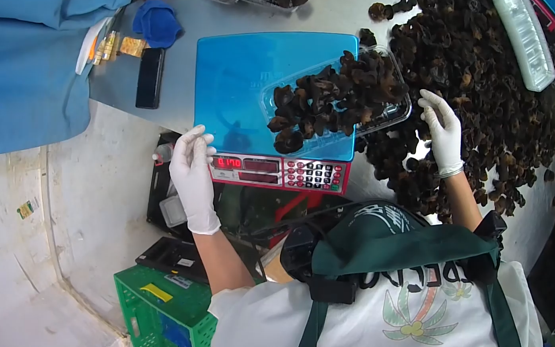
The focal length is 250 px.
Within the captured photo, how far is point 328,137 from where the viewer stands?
0.395 metres

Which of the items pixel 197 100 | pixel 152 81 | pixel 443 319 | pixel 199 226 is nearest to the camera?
pixel 443 319

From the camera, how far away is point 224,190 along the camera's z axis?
1.472 metres

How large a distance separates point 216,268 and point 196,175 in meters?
0.142

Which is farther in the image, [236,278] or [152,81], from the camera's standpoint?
[152,81]

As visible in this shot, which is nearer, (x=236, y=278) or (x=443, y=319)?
(x=443, y=319)

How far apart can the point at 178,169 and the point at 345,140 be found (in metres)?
0.268

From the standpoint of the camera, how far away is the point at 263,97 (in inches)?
15.17

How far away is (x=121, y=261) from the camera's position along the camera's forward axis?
1.111 metres

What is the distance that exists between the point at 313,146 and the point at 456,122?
24.9 cm

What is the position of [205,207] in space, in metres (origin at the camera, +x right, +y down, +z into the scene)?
(-0.098, 0.047, 0.320)

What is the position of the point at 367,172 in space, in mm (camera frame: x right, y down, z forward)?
(194, -1, 504)

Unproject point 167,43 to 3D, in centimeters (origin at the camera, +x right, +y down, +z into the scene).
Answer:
(-27.0, -32.7, 50.3)

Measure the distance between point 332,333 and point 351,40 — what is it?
0.414m

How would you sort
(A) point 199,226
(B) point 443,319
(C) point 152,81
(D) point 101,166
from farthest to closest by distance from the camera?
(D) point 101,166 > (C) point 152,81 > (A) point 199,226 > (B) point 443,319

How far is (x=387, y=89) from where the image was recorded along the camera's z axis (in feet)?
1.112

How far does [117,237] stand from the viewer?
1.119 metres

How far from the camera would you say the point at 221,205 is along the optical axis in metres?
1.508

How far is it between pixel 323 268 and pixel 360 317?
6.0 cm

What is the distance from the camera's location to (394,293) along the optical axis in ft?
0.635

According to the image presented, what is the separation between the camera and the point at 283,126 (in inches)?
14.88

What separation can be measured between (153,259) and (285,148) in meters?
0.787
